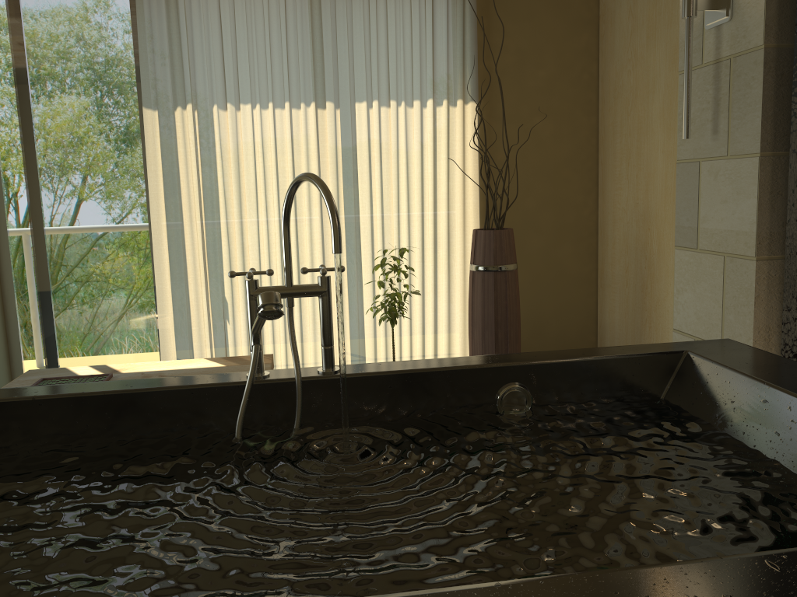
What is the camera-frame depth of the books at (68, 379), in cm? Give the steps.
Edge pixels: (35, 382), (112, 376)
Real size across the view ≈ 32.3 cm
Apparent size = √((112 - 35)² + (382 - 376)²) = 77 px
Focal length ≈ 690 px
Depth = focal length · real size / apparent size = 690 · 32.3 / 77 = 289.4 cm
